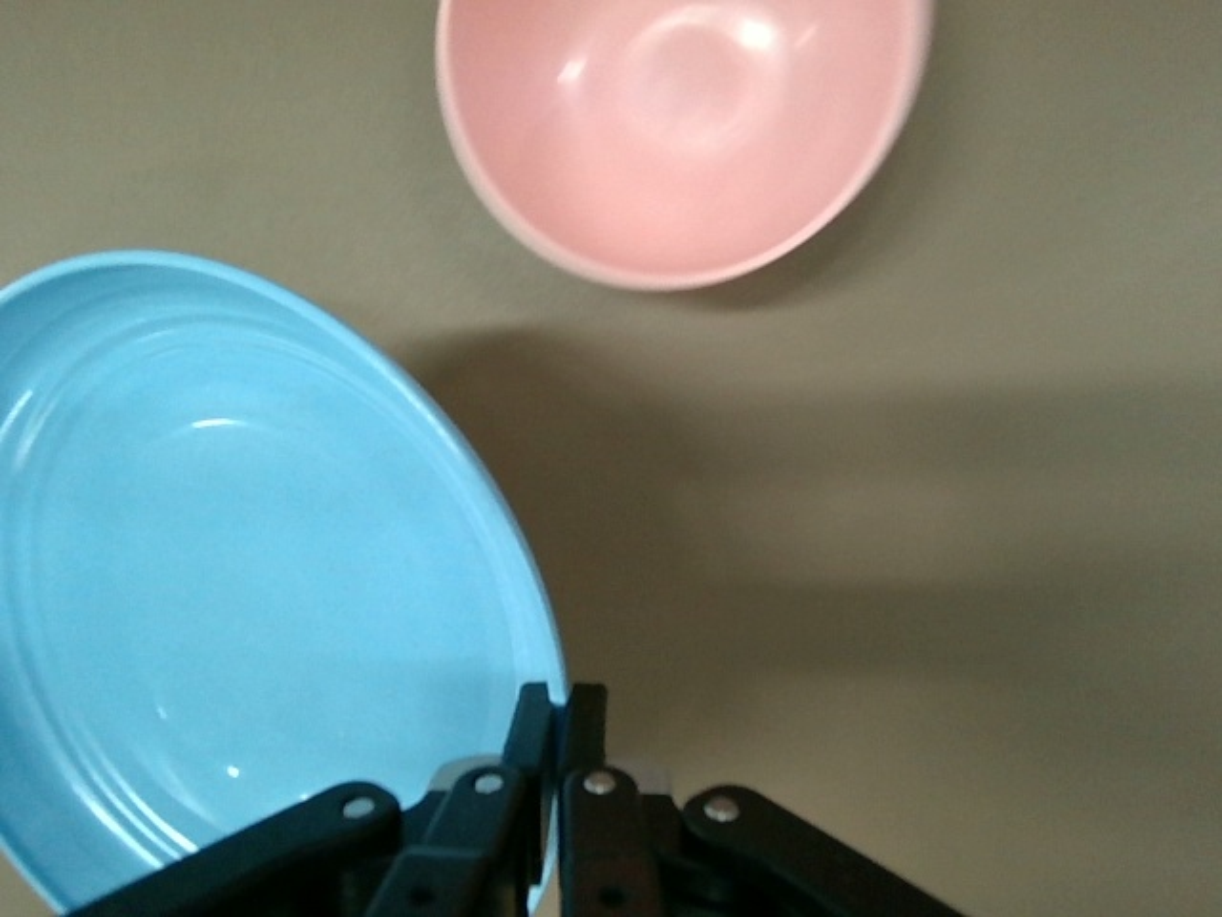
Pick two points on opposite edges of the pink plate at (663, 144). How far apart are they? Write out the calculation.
Real span: about 12.6 cm
Edges: (453, 144), (890, 144)
Apparent span = 890 - 453 = 437 px
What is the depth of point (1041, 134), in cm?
23.7
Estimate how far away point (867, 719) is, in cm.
28.2
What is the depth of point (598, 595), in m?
0.292
